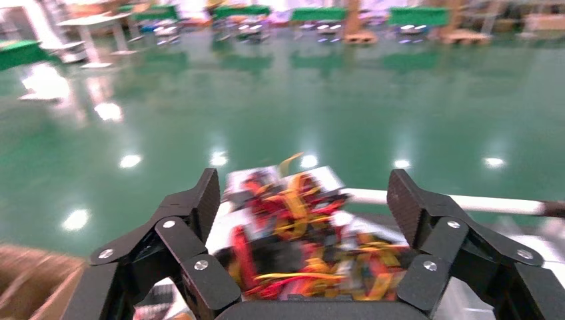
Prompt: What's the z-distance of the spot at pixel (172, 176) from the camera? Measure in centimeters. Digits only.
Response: 187.6

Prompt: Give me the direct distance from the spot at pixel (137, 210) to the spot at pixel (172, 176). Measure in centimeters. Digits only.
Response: 31.9

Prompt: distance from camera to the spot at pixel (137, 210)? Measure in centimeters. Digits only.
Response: 163.9

